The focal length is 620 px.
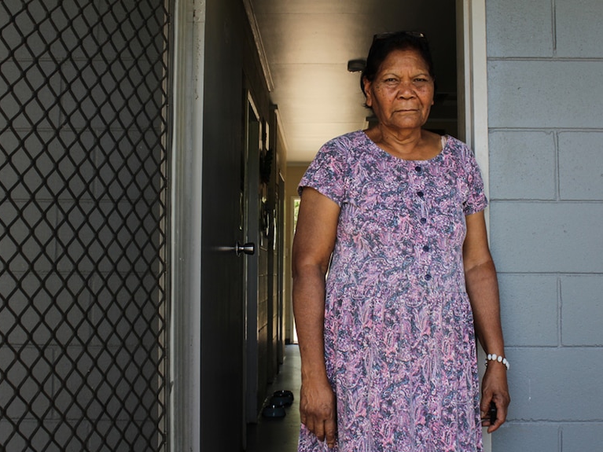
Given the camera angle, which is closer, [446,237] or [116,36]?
[446,237]

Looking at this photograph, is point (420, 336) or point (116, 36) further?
point (116, 36)

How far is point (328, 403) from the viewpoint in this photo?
4.61ft

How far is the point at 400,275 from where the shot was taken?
1.41 metres

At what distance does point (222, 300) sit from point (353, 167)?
1.06 m

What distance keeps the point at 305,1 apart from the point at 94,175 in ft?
6.99

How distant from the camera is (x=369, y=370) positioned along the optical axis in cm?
140

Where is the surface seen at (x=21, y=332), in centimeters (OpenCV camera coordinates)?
(-87, 33, 194)

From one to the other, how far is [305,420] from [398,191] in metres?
0.57

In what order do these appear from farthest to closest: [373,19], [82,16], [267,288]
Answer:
[267,288] > [373,19] > [82,16]

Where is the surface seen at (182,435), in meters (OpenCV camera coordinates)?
(-0.36, 0.64, 1.89)

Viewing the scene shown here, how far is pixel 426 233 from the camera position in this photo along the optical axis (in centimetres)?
144

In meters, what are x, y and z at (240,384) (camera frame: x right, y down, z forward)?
(-0.32, 0.84, 3.30)

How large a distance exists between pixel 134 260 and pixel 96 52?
2.08 ft

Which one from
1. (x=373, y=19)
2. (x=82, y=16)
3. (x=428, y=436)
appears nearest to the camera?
(x=428, y=436)

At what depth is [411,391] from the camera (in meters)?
1.38

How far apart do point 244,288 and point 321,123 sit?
134 inches

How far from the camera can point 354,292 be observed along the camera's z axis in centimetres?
142

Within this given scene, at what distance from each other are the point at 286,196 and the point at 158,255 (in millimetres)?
7671

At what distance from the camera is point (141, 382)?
1.93m

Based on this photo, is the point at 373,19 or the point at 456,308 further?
the point at 373,19

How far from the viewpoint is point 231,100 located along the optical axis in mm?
2525

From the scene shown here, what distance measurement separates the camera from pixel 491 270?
161cm
